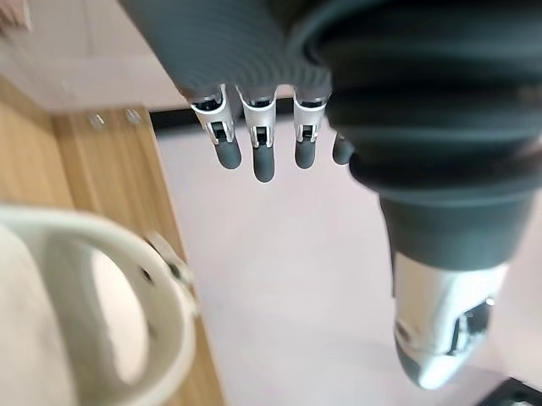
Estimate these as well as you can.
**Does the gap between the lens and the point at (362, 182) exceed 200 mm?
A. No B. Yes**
A

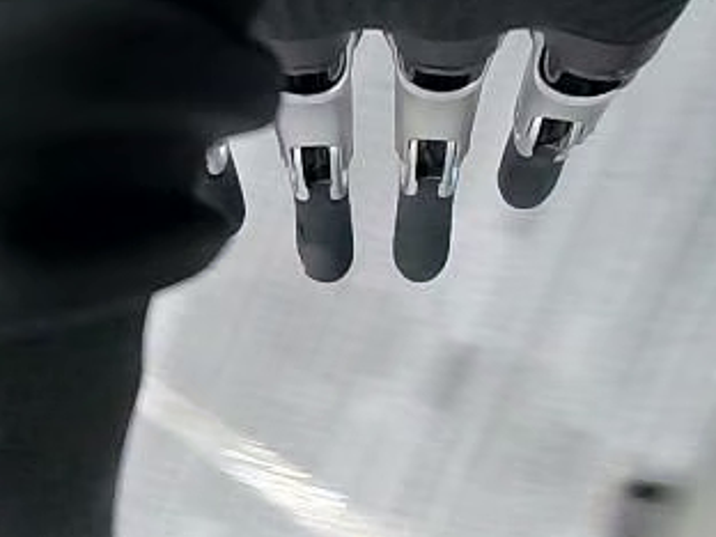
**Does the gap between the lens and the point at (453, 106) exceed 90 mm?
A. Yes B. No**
A

